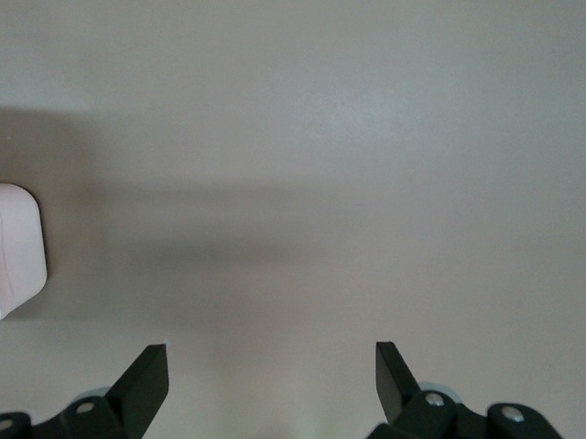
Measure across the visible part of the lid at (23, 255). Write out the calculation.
Physical span ≈ 17.8 cm
Opposite edges: (23, 189), (23, 303)
Span in pixels = 303 − 189 = 114 px
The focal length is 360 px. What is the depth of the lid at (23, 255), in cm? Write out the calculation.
Distance from the camera = focal length × physical span ÷ span in pixels = 360 × 17.8 ÷ 114 = 56.2 cm
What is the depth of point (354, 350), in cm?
62.2
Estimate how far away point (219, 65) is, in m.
0.531
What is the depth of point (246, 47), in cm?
52.5
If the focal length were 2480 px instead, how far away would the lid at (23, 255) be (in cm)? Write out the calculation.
Distance from the camera = focal length × physical span ÷ span in pixels = 2480 × 17.8 ÷ 114 = 387.2 cm
